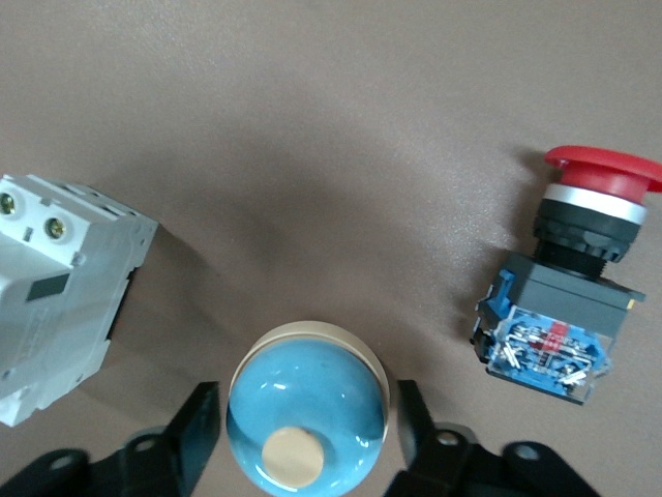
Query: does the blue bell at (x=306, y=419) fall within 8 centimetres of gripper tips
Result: Yes
